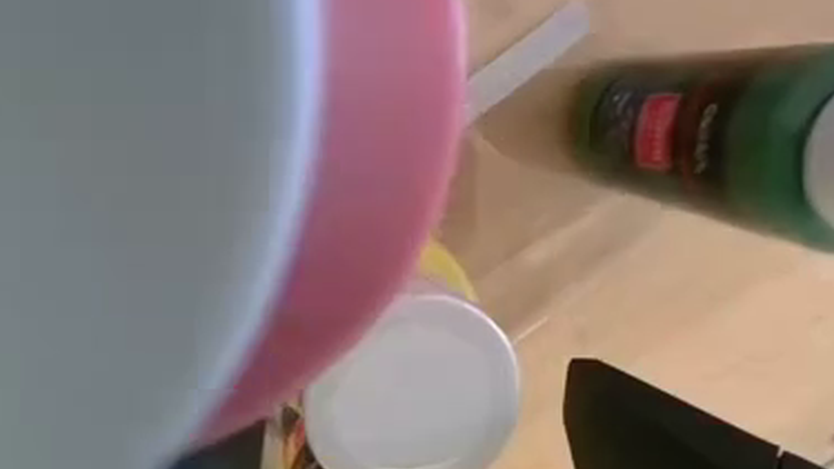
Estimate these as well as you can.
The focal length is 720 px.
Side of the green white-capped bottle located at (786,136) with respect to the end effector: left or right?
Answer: right
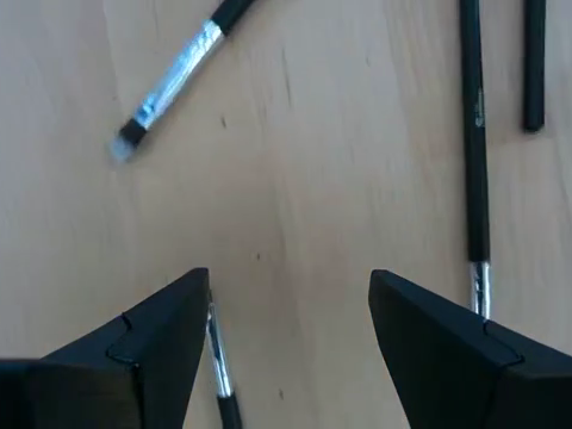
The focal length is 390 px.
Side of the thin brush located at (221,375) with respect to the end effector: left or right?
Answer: left
